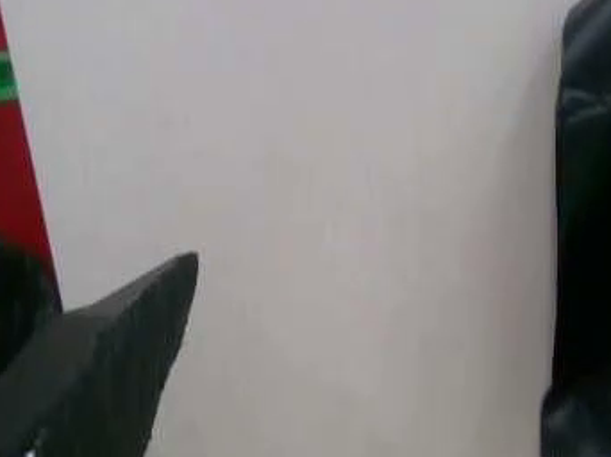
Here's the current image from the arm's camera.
As far as I can tell, pixel (322, 174) is 498 millimeters from the camera.
The scene depth at pixel (163, 34) is 498 millimeters.
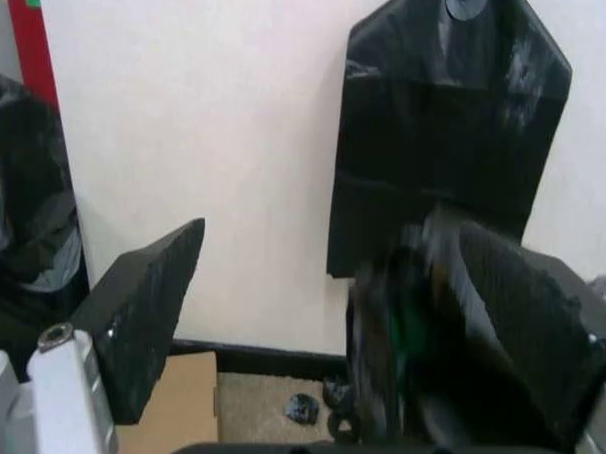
As far as I can tell, pixel (27, 93) is 632 millimeters from the camera.
The scene depth at pixel (413, 146) is 472 millimeters.
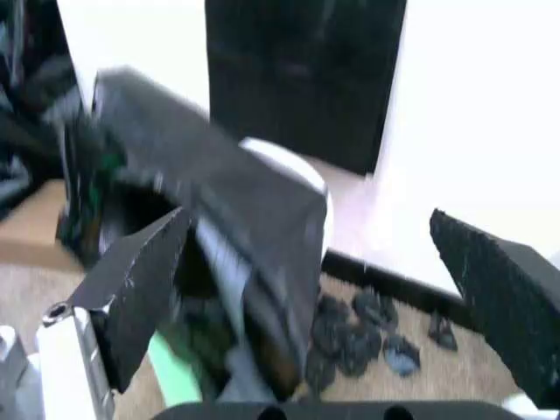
As far as I can tell, pixel (429, 152) is 466 millimeters from the camera.
The scene depth at pixel (270, 93) is 490 millimeters.
